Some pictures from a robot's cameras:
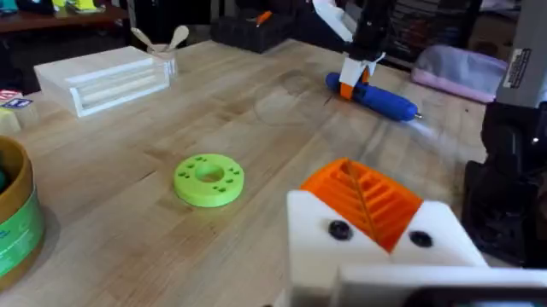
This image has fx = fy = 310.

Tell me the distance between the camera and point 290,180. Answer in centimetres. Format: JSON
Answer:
{"estimate_cm": 44.9}
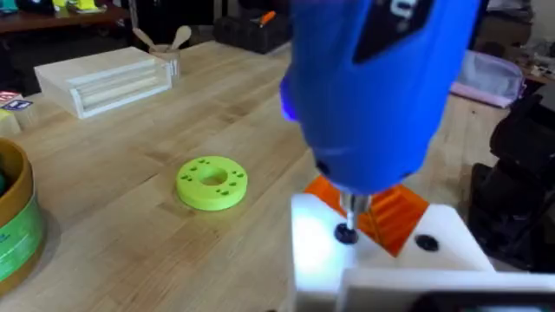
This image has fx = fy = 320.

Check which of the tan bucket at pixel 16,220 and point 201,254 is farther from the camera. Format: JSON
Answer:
{"estimate": "point 201,254"}
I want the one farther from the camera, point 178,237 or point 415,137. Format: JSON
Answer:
{"estimate": "point 178,237"}
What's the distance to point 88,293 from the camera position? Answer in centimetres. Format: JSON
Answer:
{"estimate_cm": 29.1}
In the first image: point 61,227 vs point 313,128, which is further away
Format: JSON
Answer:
{"estimate": "point 313,128"}
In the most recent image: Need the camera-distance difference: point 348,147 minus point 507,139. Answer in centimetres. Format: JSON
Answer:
{"estimate_cm": -28.1}
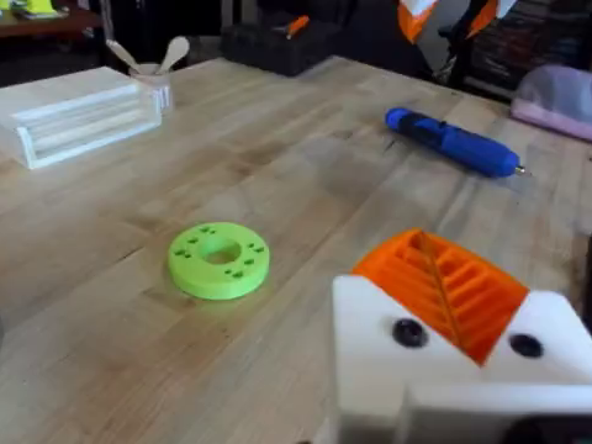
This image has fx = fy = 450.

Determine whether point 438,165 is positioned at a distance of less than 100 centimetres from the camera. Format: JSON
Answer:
{"estimate": true}
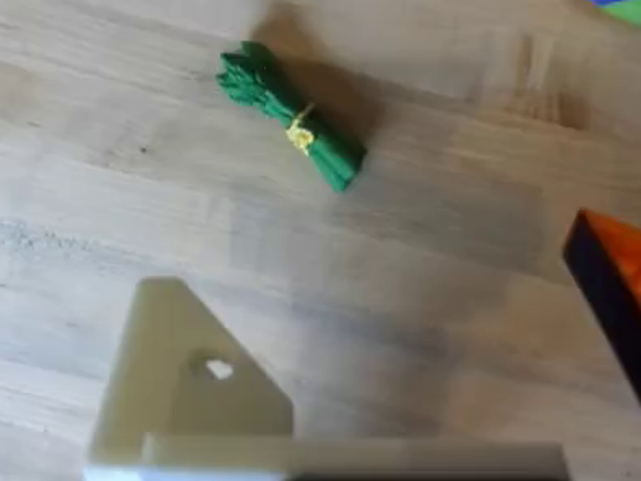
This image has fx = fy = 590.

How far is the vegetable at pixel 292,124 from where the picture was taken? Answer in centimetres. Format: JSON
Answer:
{"estimate_cm": 33.2}
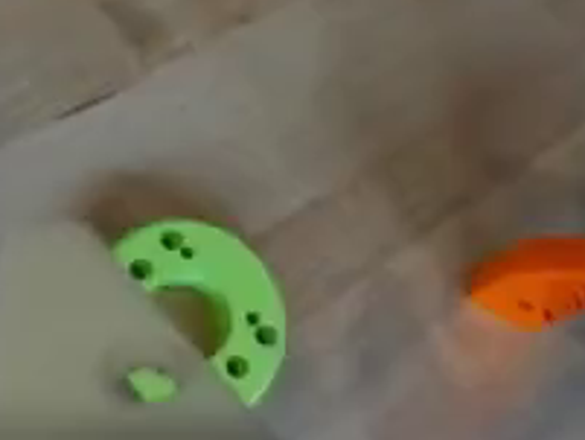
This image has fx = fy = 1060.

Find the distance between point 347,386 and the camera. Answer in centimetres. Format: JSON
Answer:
{"estimate_cm": 50.2}
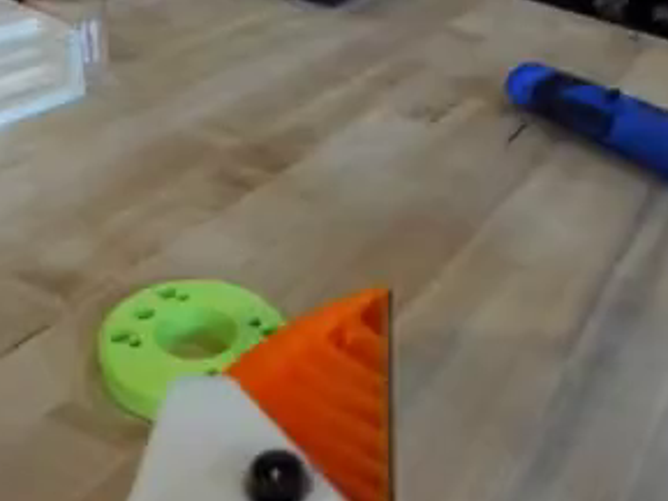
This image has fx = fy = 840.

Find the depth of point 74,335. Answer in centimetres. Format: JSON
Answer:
{"estimate_cm": 43.2}
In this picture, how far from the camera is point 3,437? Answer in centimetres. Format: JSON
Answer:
{"estimate_cm": 37.4}
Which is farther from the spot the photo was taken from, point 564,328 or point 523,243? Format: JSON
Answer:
{"estimate": "point 523,243"}
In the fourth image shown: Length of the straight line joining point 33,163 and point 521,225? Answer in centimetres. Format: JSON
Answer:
{"estimate_cm": 30.1}
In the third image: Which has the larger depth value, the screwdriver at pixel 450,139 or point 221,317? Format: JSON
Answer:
{"estimate": "screwdriver at pixel 450,139"}
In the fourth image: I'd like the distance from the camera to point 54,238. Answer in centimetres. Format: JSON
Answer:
{"estimate_cm": 36.0}
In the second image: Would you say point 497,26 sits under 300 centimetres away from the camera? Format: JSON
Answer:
{"estimate": true}
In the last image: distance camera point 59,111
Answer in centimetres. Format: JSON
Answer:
{"estimate_cm": 63.5}
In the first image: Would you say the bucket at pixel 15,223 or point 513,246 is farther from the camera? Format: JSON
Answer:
{"estimate": "point 513,246"}
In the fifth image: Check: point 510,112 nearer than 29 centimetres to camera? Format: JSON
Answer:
{"estimate": false}
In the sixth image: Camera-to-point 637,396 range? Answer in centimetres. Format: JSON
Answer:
{"estimate_cm": 43.1}
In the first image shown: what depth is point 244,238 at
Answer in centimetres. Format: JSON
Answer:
{"estimate_cm": 35.7}
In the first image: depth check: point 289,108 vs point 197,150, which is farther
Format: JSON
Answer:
{"estimate": "point 289,108"}
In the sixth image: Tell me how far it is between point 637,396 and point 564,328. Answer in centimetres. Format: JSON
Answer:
{"estimate_cm": 5.9}
